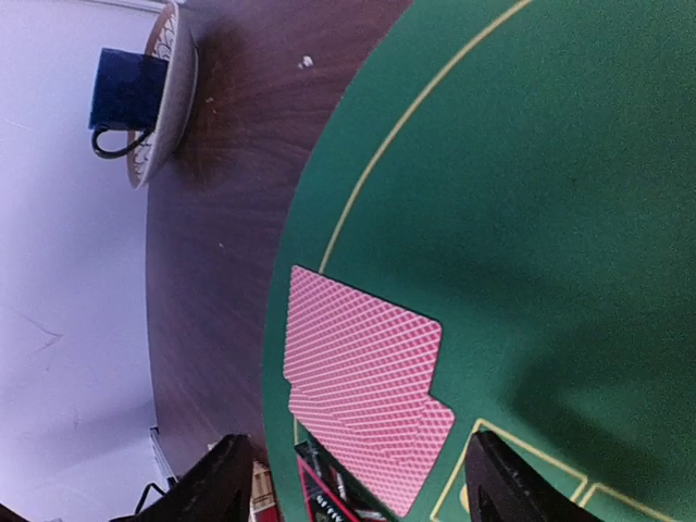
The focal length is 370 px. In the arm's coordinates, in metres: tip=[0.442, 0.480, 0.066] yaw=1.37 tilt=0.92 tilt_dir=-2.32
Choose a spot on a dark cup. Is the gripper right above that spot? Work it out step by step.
Dark cup: pixel (128, 86)
Where the gripper would land: (445, 414)
Error right in the image: about -0.293 m
Error up in the image: about 0.233 m
Image right, in the arm's axes = (cos(yaw), sin(yaw)) = (cos(1.37), sin(1.37)) = (0.199, 0.980)
Image up, in the arm's axes = (-sin(yaw), cos(yaw)) = (-0.980, 0.199)
Move = error right * image right + error up * image up = -0.293 * (0.199, 0.980) + 0.233 * (-0.980, 0.199) = (-0.287, -0.241) m
New position = tip + move = (0.442, 0.480) + (-0.287, -0.241) = (0.155, 0.239) m
Length of the move = sqrt((-0.287)^2 + (-0.241)^2) = 0.375 m
Lined up (within 0.02 m)? 0.375 >= 0.02, so no
